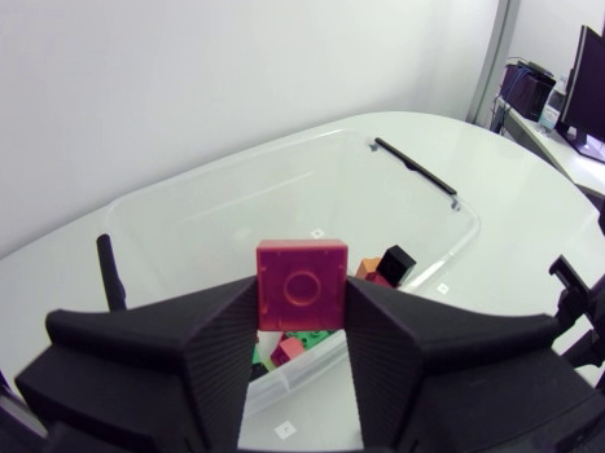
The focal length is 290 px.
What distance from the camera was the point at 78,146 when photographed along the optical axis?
0.365m

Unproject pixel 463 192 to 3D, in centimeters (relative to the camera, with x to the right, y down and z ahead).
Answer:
(33.7, -6.7, 54.8)

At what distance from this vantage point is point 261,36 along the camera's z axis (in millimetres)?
457

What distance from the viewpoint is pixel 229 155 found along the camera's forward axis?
593mm

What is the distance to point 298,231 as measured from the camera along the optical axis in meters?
0.360

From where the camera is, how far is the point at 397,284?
0.976 feet

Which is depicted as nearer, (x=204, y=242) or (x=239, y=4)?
(x=204, y=242)

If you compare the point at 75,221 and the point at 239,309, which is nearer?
the point at 239,309

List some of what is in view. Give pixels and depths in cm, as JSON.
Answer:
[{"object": "red brick", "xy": [303, 287], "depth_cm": 10.4}]

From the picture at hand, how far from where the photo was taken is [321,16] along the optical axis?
0.498 m

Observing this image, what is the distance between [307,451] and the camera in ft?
0.767

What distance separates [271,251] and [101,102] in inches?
17.32

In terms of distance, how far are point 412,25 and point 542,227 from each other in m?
0.658

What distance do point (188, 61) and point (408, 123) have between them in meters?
0.600

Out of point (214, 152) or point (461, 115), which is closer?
point (214, 152)

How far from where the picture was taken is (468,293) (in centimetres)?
37.6

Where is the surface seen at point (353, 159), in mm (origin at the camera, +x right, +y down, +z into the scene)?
(58, -76, 328)

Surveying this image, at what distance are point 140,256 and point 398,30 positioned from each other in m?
0.819
